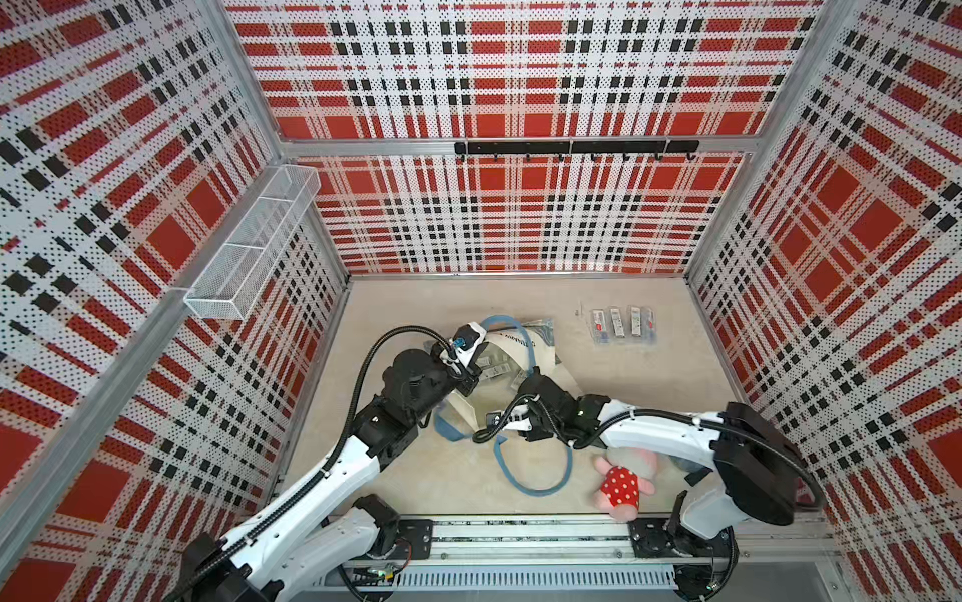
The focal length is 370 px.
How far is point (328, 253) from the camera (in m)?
1.151
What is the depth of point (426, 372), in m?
0.533
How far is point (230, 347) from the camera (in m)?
0.768
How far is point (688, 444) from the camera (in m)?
0.479
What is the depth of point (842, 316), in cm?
72.0
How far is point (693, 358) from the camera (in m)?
1.040
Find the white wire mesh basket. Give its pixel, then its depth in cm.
(228, 288), 69.4 cm
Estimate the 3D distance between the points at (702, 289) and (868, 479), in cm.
65.8
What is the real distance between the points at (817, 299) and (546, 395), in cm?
62.9
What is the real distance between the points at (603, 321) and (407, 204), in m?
0.672
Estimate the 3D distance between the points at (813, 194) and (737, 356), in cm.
45.7
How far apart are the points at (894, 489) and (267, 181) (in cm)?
137.4
